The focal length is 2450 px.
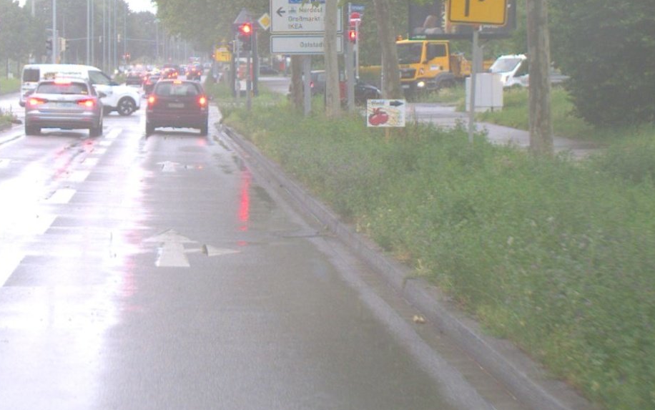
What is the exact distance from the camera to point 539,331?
12952mm

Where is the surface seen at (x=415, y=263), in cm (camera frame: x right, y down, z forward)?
(67, 44, 1876)

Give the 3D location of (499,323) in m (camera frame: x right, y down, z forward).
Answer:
(0.99, 0.67, 14.19)

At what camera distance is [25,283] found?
59.1 feet

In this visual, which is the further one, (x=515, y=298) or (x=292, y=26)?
(x=292, y=26)

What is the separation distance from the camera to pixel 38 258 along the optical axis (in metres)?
20.4

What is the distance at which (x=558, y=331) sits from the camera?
12693 millimetres

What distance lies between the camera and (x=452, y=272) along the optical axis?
17323mm

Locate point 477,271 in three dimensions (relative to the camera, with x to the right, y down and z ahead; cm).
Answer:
(92, 41, 1516)

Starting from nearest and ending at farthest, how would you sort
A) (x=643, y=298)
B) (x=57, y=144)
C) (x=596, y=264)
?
(x=643, y=298) → (x=596, y=264) → (x=57, y=144)

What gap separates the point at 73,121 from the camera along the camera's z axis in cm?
6071

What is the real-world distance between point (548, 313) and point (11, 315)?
4.87 m

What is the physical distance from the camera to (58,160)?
198 feet

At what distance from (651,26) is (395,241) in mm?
37215

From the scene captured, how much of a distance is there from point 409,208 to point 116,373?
29.9 ft

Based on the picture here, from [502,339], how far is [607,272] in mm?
2385

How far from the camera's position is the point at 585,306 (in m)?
11.4

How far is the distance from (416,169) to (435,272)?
964 cm

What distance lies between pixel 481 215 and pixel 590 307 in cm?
725

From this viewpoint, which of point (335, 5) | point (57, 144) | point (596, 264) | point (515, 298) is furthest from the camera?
point (335, 5)

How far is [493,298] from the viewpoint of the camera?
49.3 ft

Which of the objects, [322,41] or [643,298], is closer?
[643,298]

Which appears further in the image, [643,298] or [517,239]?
[517,239]
